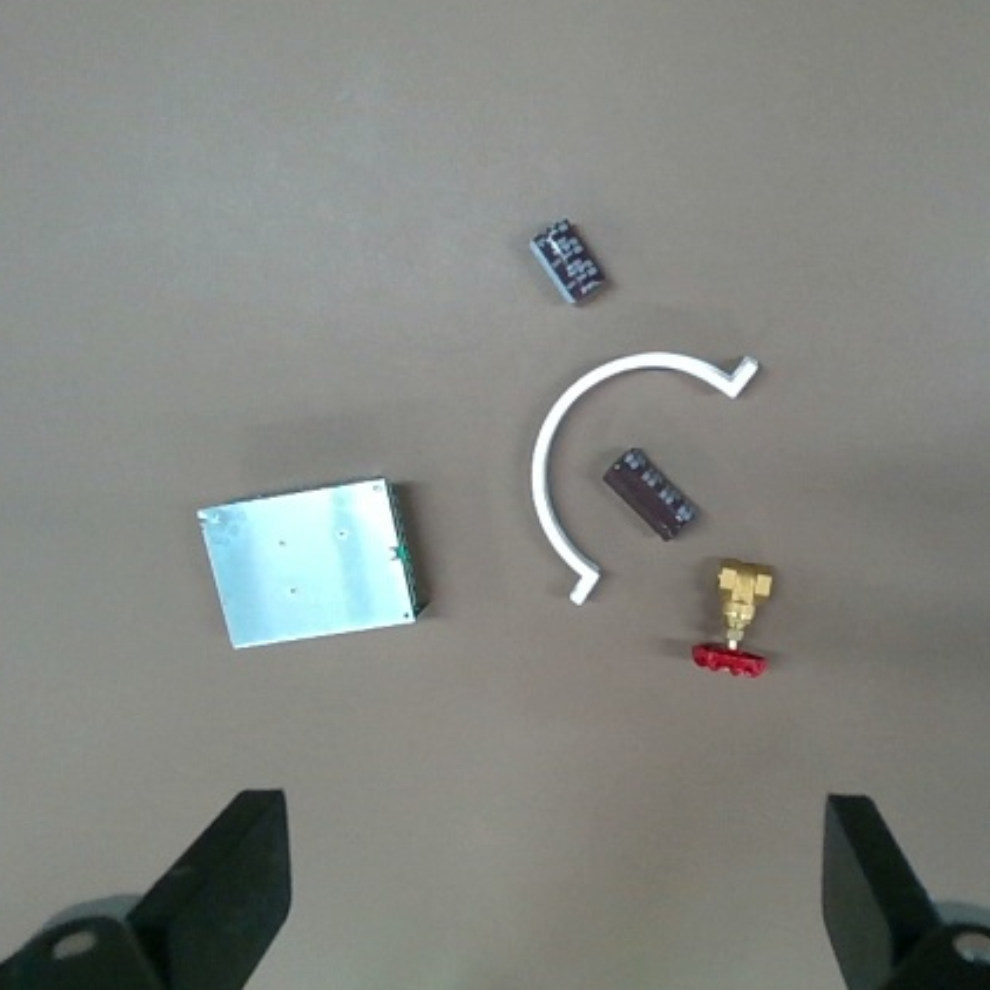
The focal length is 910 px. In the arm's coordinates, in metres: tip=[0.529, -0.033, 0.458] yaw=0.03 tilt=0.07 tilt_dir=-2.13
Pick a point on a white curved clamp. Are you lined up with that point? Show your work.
White curved clamp: at (728, 383)
Spot straight below the gripper: (623, 496)
Error right in the picture ≈ 0.069 m
Error up in the picture ≈ 0.073 m
Picture right, in the arm's axes = (cos(yaw), sin(yaw)) = (cos(0.03), sin(0.03)) = (1.000, 0.030)
Picture up, in the arm's axes = (-sin(yaw), cos(yaw)) = (-0.030, 1.000)
Move = error right × picture right + error up × picture up = 0.069 × (1.000, 0.030) + 0.073 × (-0.030, 1.000) = (0.067, 0.075) m
Goal = tip + move = (0.529, -0.033) + (0.067, 0.075) = (0.596, 0.042) m
Length of the move = √(0.067² + 0.075²) = 0.101 m
Lined up (within 0.02 m)? 0.101 ≥ 0.02, so no
